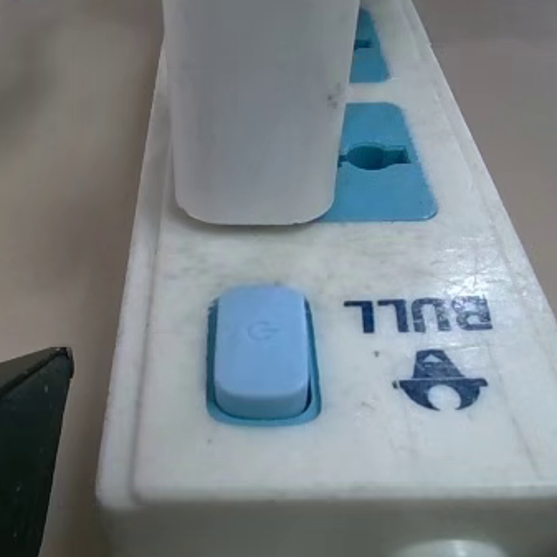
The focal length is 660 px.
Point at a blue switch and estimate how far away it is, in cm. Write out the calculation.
Location: (265, 357)
Endpoints: (214, 352), (311, 352)
Size in the image = 311 - 214 = 97 px
Actual size ≈ 1.1 cm
Depth = focal length × actual size / size in the image = 660 × 1.1 / 97 = 7.5 cm
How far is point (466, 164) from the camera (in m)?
0.107
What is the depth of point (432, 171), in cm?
10.6
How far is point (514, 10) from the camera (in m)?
0.223
